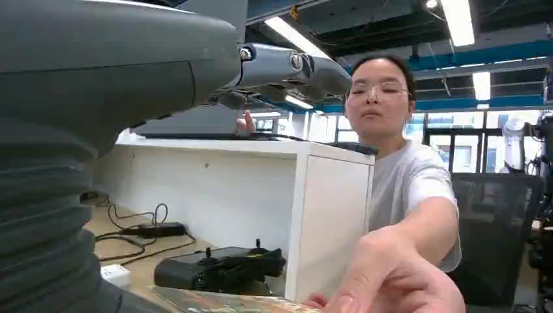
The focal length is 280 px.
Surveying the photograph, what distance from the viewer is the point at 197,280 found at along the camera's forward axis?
0.378m

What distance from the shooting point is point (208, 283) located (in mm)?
390

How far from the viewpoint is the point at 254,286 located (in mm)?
438
